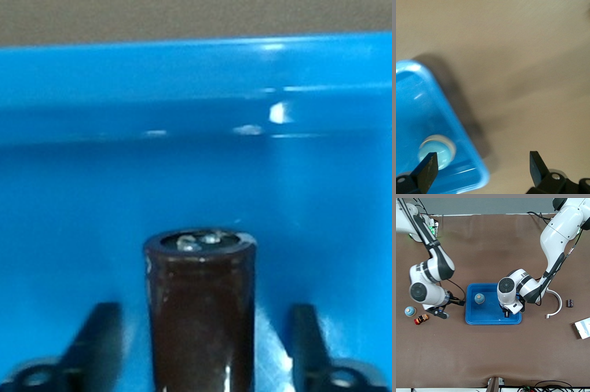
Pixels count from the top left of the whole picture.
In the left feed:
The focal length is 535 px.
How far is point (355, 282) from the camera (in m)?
0.155
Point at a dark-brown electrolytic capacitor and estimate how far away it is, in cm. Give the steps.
Pixel: (200, 343)
Edge pixels: (151, 350), (253, 350)
Apparent size = 253 - 151 = 102 px
Actual size ≈ 2.5 cm
Distance from the camera = focal length · actual size / apparent size = 535 · 2.5 / 102 = 13.1 cm
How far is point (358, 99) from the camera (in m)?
0.127
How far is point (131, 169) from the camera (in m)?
0.150
